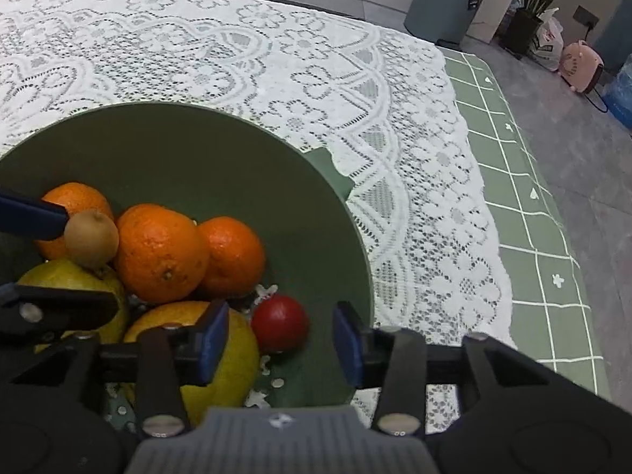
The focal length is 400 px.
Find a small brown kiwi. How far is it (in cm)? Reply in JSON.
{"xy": [89, 232], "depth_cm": 15.4}
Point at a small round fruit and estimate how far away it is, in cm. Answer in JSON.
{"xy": [235, 266], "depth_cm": 20.7}
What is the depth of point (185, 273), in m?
0.176
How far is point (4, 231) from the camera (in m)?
0.135
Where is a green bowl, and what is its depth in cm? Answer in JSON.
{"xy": [196, 162], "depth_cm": 22.0}
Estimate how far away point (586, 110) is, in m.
1.477
